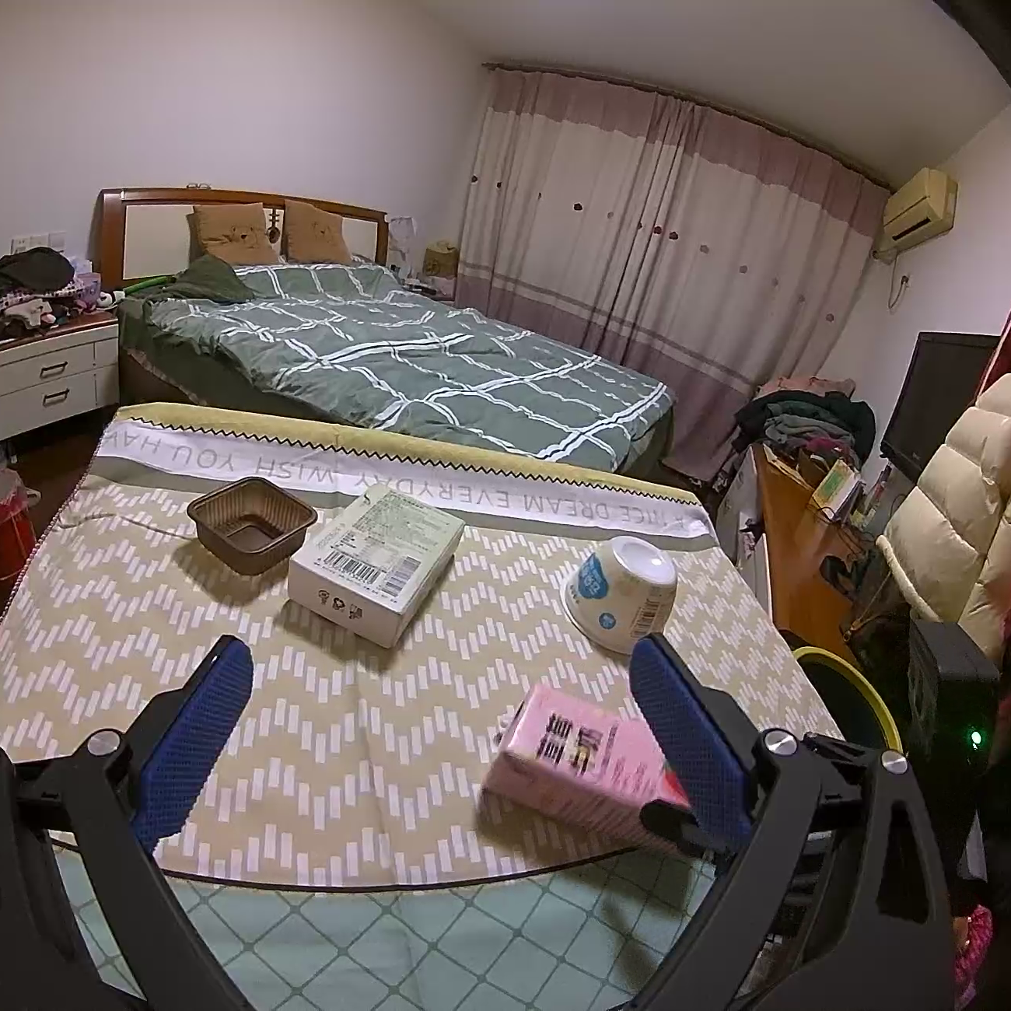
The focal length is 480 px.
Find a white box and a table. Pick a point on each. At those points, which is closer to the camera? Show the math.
White box: at (376, 562), depth: about 28.3 cm
Table: at (75, 592), depth: about 22.9 cm
Compare the depths: 22.9 < 28.3
Closer to the camera: table
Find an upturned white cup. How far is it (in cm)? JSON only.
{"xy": [620, 593], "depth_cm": 30.9}
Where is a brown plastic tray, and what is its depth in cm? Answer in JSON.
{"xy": [251, 523], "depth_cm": 32.6}
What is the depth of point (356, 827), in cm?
17.7
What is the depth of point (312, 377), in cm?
110.0
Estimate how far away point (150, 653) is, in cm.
21.8
